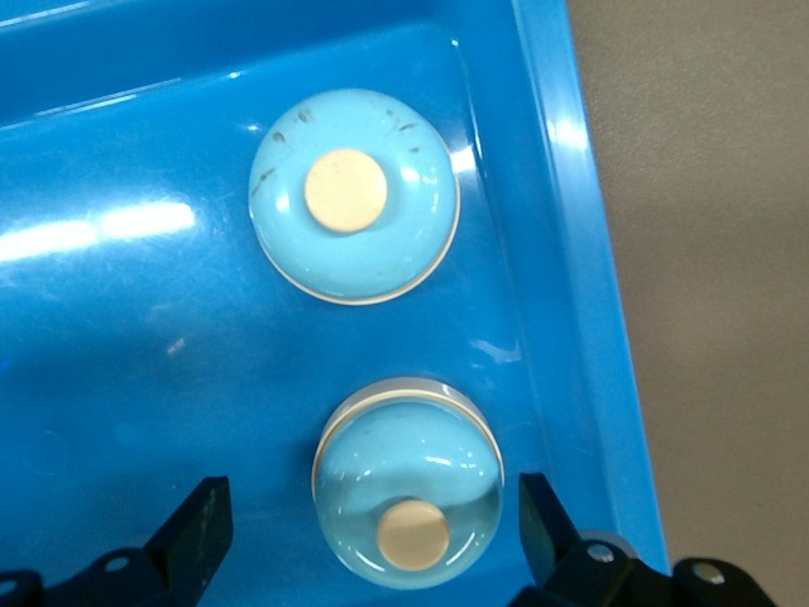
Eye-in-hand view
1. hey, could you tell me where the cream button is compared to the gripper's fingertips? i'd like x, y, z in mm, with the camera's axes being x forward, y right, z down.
-29, 13, 4
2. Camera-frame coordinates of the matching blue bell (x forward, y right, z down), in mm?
122, -13, -27
